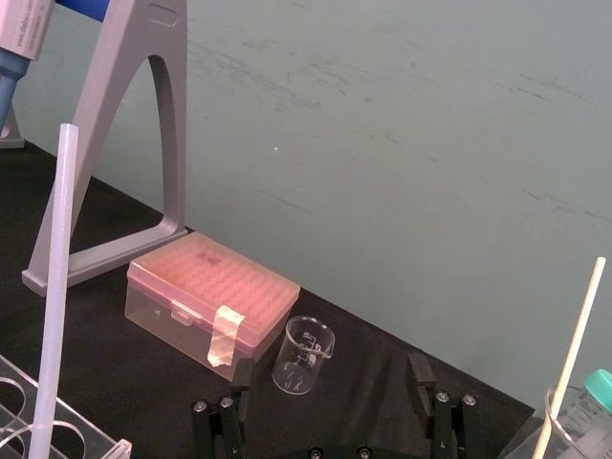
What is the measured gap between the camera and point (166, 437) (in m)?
0.234

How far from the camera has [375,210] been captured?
0.655m

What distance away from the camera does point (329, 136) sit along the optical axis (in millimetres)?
643

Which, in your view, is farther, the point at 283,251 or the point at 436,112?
the point at 283,251

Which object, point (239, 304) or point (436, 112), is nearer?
point (239, 304)

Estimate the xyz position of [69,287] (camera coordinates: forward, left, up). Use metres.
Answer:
(0.311, 0.200, -0.043)

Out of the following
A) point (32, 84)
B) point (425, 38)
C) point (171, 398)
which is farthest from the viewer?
point (32, 84)

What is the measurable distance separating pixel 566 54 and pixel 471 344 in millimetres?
470

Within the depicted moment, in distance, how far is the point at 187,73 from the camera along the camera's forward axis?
0.702m

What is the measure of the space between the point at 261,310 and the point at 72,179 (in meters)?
0.166

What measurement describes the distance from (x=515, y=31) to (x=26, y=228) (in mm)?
635

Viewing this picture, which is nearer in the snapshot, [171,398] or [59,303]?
[59,303]

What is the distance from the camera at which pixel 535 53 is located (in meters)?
0.508

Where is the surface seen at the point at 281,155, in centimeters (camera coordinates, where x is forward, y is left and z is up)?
(68.7, 5.1, 14.6)

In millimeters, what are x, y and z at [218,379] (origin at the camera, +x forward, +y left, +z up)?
(282, 69, -108)

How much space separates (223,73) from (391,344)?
55.5cm

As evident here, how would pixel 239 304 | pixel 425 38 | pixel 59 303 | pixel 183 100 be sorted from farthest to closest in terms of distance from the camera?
pixel 425 38 > pixel 183 100 > pixel 239 304 > pixel 59 303

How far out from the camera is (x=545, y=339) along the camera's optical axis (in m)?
0.618

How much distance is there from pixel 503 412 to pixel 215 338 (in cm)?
27.5

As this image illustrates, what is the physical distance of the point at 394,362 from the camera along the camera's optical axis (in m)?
0.363

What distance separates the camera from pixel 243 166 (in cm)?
72.2

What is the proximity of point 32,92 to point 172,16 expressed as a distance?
79.3cm

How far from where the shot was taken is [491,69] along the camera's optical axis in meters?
0.531
